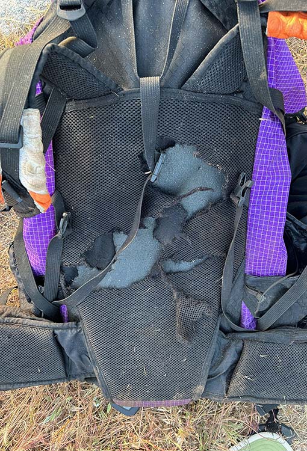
In the real world, how wide is the black mesh fabric at (107,198)? I need it in cm. 28.3
Camera-to-black plastic buckle at (241,190) range? I need it in cm. 92.2
Can u tell how long the black plastic buckle at (241,190) is
I need it in cm. 4.9
What is the longest measurement of the black mesh fabric at (107,198)? I need it in cm. 48.9
